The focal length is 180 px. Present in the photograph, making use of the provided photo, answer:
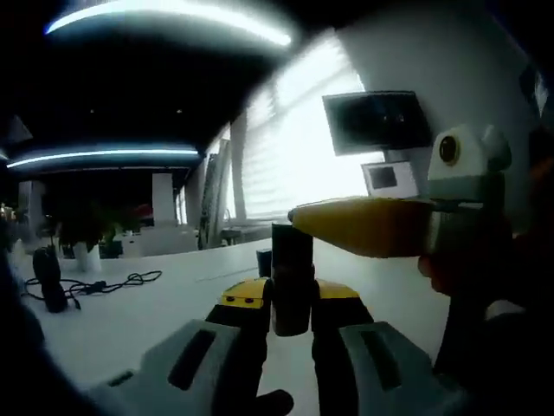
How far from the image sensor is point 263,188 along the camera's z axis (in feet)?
6.876

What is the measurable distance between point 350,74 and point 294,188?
1149mm

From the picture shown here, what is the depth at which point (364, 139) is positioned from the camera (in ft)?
2.749

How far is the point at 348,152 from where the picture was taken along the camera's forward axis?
0.864 meters

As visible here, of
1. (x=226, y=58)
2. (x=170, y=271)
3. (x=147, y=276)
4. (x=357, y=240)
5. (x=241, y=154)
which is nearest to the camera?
(x=357, y=240)

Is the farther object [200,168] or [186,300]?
[200,168]

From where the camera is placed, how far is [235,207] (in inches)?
102.07

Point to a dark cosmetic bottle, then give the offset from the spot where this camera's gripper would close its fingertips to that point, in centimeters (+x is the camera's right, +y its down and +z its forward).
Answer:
[293,286], offset (0.8, 0.1, -2.4)

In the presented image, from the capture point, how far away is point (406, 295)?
0.240m

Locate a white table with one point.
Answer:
(130, 312)

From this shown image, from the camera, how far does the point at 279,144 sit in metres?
1.865

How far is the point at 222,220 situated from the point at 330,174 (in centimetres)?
144.6

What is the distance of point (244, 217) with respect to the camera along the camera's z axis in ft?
7.973

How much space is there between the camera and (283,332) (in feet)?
0.331

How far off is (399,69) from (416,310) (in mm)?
1380

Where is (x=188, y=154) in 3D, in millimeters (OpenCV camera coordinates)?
(-2147, -1021, 3635)

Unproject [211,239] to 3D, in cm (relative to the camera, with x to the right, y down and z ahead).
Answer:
(-88.8, 48.4, 209.8)

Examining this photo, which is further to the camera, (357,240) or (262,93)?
(262,93)

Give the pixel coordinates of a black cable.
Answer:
(99,286)

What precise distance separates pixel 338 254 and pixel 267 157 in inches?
62.31
